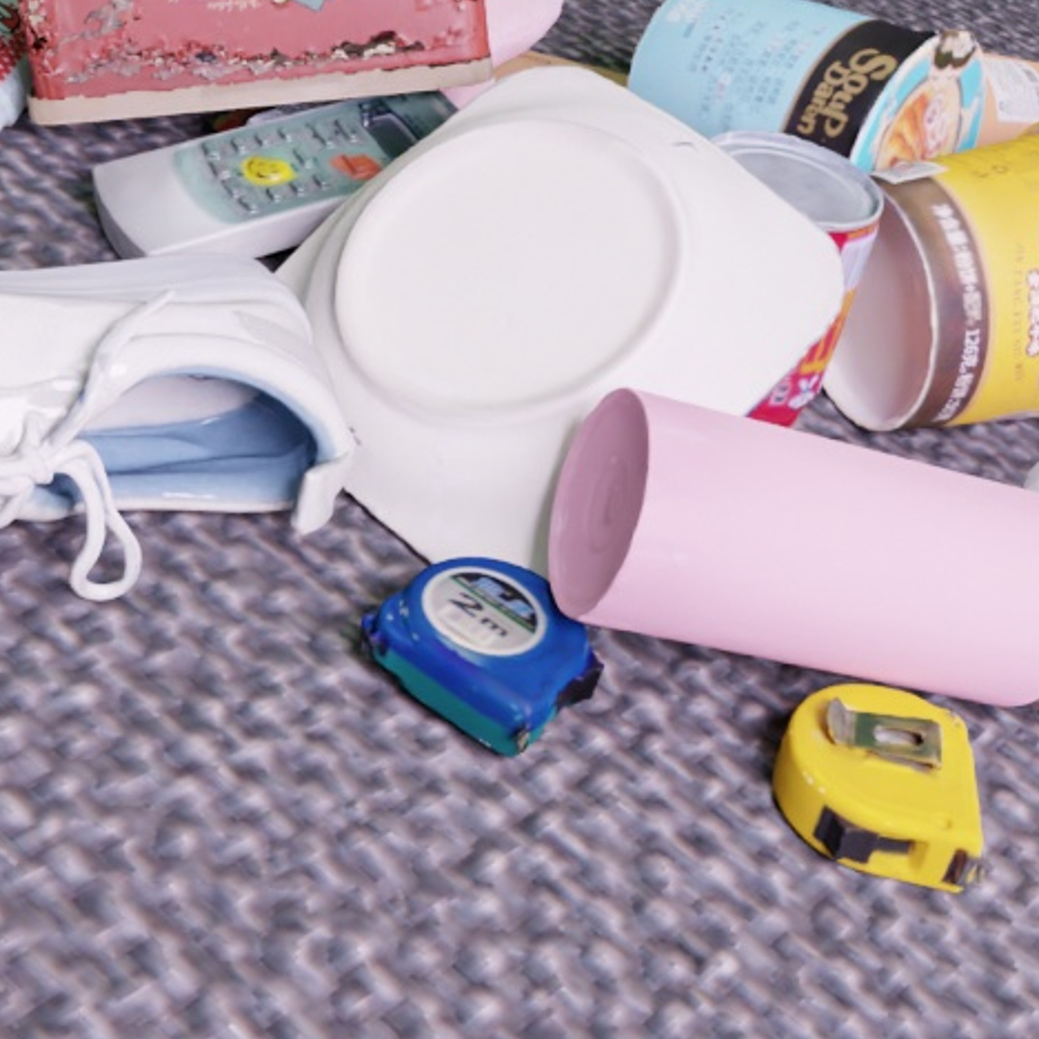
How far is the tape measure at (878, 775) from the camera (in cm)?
56.0
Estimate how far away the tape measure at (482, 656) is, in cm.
55.8
